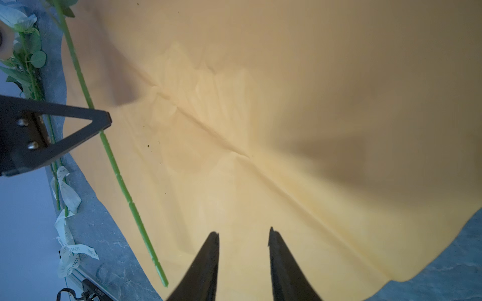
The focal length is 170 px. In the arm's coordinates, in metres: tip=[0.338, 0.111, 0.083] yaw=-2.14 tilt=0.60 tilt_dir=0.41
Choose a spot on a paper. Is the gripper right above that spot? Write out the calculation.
Paper: pixel (295, 116)
Spot straight below the gripper: (279, 193)
Error right in the image: about 0.011 m
Error up in the image: about 0.066 m
Image right, in the arm's axes = (cos(yaw), sin(yaw)) = (cos(-2.14), sin(-2.14)) = (-0.539, -0.842)
Image up, in the arm's axes = (-sin(yaw), cos(yaw)) = (0.842, -0.539)
Move = error right * image right + error up * image up = 0.011 * (-0.539, -0.842) + 0.066 * (0.842, -0.539) = (0.050, -0.045) m
Goal = tip + move = (0.338, 0.111) + (0.050, -0.045) = (0.388, 0.066) m
Length of the move = sqrt(0.050^2 + (-0.045)^2) = 0.067 m
Lined up (within 0.02 m)? 0.067 >= 0.02, so no
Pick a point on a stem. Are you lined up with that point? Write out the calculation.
Stem: pixel (153, 252)
Spot straight below the gripper: (279, 193)
Error right in the image: about -0.208 m
Error up in the image: about -0.139 m
Image right, in the arm's axes = (cos(yaw), sin(yaw)) = (cos(-2.14), sin(-2.14)) = (-0.539, -0.842)
Image up, in the arm's axes = (-sin(yaw), cos(yaw)) = (0.842, -0.539)
Move = error right * image right + error up * image up = -0.208 * (-0.539, -0.842) + (-0.139) * (0.842, -0.539) = (-0.005, 0.250) m
Goal = tip + move = (0.338, 0.111) + (-0.005, 0.250) = (0.333, 0.361) m
Length of the move = sqrt((-0.005)^2 + 0.250^2) = 0.250 m
Lined up (within 0.02 m)? 0.250 >= 0.02, so no
